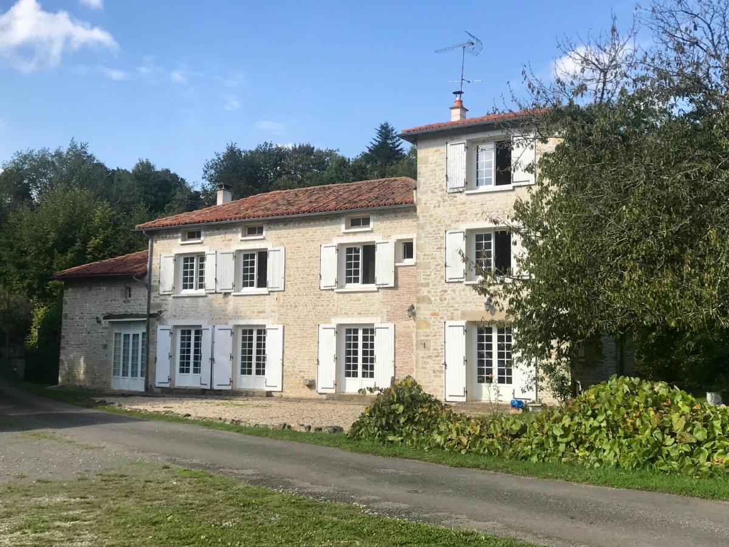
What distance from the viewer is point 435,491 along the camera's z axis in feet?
24.7

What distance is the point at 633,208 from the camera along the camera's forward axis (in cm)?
1030

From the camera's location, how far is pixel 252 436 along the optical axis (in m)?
12.0

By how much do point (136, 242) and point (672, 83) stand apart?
27.5m

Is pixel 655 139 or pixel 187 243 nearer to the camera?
pixel 655 139

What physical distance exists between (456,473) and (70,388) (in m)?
17.7

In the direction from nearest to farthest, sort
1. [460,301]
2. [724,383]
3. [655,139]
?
[655,139]
[460,301]
[724,383]

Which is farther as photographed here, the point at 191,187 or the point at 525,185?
the point at 191,187

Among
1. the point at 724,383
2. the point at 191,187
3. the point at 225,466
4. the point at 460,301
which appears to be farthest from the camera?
the point at 191,187

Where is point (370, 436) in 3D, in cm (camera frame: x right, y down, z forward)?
(10, 256, 1098)

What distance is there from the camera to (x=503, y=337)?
16.3 metres

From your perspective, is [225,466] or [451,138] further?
[451,138]

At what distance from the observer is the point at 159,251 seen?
22.0 meters

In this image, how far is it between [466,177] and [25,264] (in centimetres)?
2155

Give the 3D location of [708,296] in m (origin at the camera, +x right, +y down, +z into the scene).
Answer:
(4.79, 0.32, 9.70)

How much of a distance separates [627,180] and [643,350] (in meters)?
9.76

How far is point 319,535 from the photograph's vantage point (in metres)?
5.48

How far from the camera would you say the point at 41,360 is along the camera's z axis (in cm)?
2545

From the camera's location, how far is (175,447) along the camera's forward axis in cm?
1059

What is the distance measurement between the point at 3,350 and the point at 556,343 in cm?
2546

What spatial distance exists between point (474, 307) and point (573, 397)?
3026 millimetres

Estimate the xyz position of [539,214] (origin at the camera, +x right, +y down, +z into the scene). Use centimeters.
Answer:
(314, -107, 1252)

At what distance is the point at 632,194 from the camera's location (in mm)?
10414
